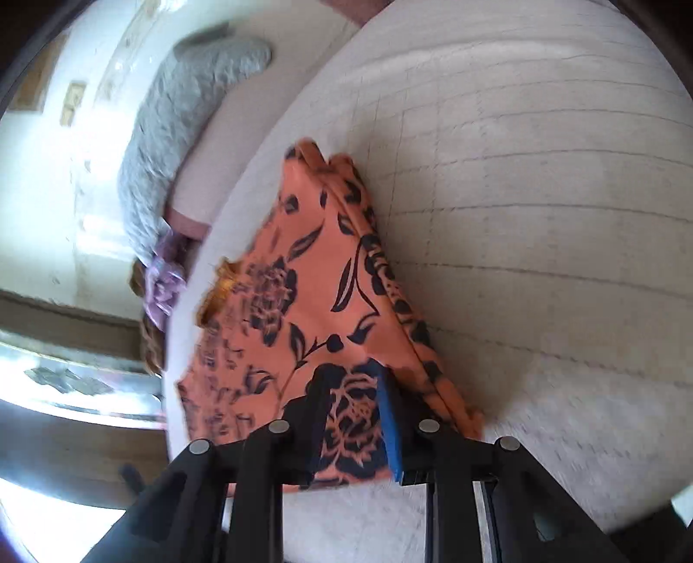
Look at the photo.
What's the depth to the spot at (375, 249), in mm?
147 mm
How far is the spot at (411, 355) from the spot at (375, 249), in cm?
6.3 cm
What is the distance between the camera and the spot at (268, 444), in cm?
6.7 cm
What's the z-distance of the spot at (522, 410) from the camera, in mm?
103 mm
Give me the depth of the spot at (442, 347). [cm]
14.4 cm
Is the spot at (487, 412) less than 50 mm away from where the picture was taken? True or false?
False
